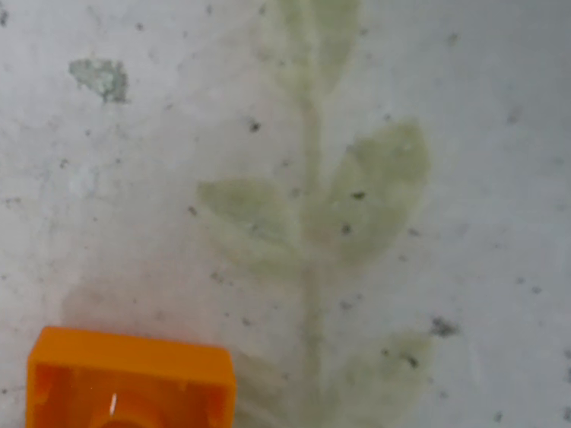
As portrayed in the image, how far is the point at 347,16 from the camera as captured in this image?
82 millimetres

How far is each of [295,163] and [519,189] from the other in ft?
0.112

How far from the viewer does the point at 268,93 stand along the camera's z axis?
8.2 centimetres

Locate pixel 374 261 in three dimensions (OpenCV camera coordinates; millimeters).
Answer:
(13, 7, 92)

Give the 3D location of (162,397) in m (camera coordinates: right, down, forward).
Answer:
(-0.020, 0.027, 0.081)

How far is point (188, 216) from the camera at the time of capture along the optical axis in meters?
0.084

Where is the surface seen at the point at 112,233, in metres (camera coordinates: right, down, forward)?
(-0.029, 0.003, 0.082)

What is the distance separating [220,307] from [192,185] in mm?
21

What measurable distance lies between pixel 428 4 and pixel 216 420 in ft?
0.215

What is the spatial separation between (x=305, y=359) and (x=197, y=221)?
0.098ft

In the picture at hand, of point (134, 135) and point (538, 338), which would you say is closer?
point (134, 135)

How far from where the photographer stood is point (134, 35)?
0.075m

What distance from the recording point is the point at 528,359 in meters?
0.102

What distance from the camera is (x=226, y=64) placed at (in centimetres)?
7.9

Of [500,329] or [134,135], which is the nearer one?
[134,135]

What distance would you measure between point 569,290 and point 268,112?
0.055 m

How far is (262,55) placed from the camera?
8.0cm

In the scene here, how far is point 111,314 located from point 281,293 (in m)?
0.029

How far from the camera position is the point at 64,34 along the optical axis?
2.86 inches

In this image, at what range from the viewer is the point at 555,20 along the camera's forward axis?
0.088 meters
